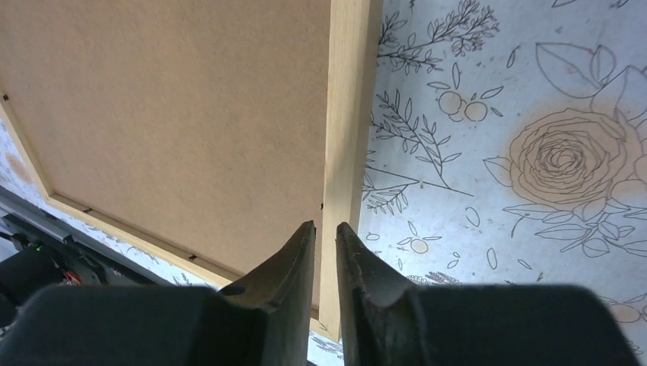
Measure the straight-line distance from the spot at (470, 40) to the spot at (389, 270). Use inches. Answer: 3.5 in.
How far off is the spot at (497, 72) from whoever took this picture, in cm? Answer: 12.1 cm.
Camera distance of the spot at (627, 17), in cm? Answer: 9.9 cm.
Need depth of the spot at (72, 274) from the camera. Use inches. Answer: 17.1 in.
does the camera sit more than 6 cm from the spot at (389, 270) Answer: Yep.
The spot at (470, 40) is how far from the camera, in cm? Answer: 11.9 cm.
